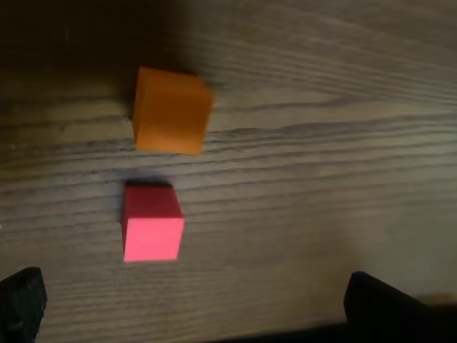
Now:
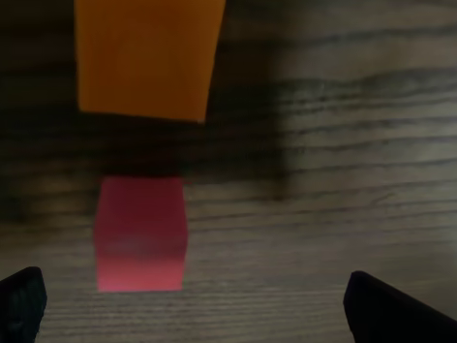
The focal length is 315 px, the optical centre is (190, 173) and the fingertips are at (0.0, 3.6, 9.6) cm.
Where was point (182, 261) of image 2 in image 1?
[178, 242]
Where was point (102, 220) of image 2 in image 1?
[127, 214]
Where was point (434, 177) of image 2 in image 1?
[329, 186]
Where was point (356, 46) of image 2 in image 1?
[277, 110]
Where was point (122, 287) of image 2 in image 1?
[139, 258]
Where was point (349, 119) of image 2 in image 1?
[276, 151]
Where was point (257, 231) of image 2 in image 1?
[220, 223]
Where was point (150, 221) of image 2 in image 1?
[160, 213]
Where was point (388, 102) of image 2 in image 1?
[298, 141]
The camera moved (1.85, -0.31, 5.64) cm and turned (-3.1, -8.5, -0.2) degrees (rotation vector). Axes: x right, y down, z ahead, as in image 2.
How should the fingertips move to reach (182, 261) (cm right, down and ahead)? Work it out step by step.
Same point in image 1: (178, 242)
Lens distortion: small
With the camera's turn undone = (178, 242) rotated by (3.1, 8.5, 0.2) degrees = (225, 225)
Parallax in x = 225 - 182 = 43 px
Pixels from centre = 225 - 190 = 35 px
Depth = (focal length * move right - pixels from centre * move ahead) / parallax = (315 * 1.85 - 35 * 5.64) / 43 = (582.75 - 197.4) / 43 = 385.35 / 43 = 9.0 cm
Right of the camera = (x - centre x) * depth / focal length = (182 - 190) * 9.0 / 315 = -0.2 cm
Down from the camera = (y - centre y) * depth / focal length = (261 - 173) * 9.0 / 315 = 2.5 cm
Offset = (right, down, depth) - fingertips = (-0.2, 2.5, 9.0) - (0.0, 3.6, 9.6) = (-0.2, -1.1, -0.6) cm
Between the fingers? maybe
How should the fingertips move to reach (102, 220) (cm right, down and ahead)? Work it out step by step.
Same point in image 1: (127, 214)
Lens distortion: small
With the camera's turn undone = (127, 214) rotated by (3.1, 8.5, 0.2) degrees = (175, 196)
Parallax in x = 175 - 102 = 73 px
Pixels from centre = 175 - 190 = -15 px
Depth = (focal length * move right - pixels from centre * move ahead) / parallax = (315 * 1.85 - (-15) * 5.64) / 73 = (582.75 - (-84.6)) / 73 = 667.35 / 73 = 9.1 cm
Right of the camera = (x - centre x) * depth / focal length = (102 - 190) * 9.1 / 315 = -2.5 cm
Down from the camera = (y - centre y) * depth / focal length = (220 - 173) * 9.1 / 315 = 1.4 cm
Offset = (right, down, depth) - fingertips = (-2.5, 1.4, 9.1) - (0.0, 3.6, 9.6) = (-2.5, -2.2, -0.5) cm
Between the fingers? no
